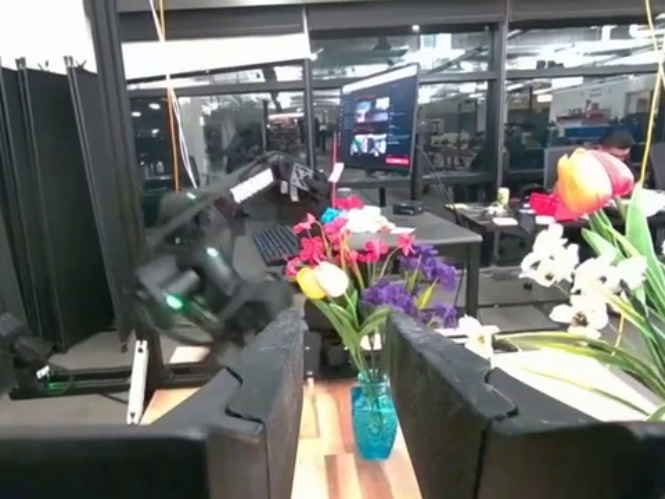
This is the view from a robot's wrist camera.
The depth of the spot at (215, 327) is 0.5 meters.
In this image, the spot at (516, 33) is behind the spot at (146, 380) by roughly 2.7 meters.
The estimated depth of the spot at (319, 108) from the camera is 3.5 meters.
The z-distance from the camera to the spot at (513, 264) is 3.7 meters.
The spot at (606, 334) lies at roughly 0.3 meters from the camera.
